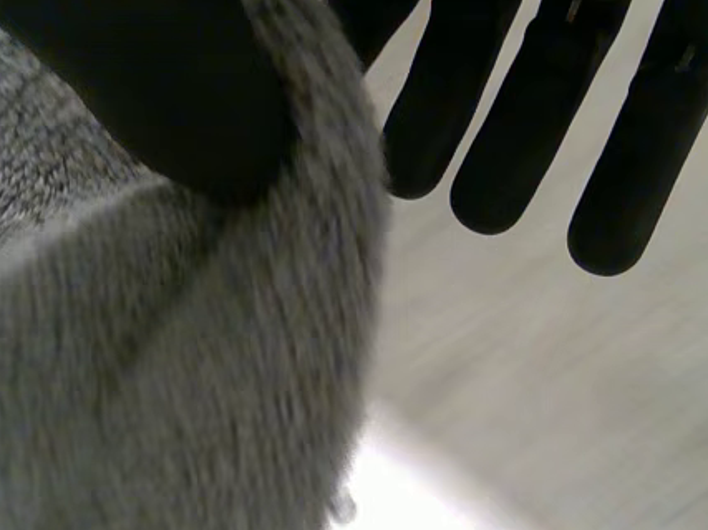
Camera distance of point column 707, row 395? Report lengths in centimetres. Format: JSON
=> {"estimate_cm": 44.7}
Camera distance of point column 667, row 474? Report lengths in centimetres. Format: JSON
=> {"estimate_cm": 46.4}
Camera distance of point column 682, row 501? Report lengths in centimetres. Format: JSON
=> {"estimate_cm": 46.2}
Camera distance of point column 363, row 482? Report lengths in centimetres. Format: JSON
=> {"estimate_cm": 45.2}
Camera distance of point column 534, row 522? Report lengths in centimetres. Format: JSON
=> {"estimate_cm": 51.2}
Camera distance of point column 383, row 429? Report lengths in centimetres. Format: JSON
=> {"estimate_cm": 52.6}
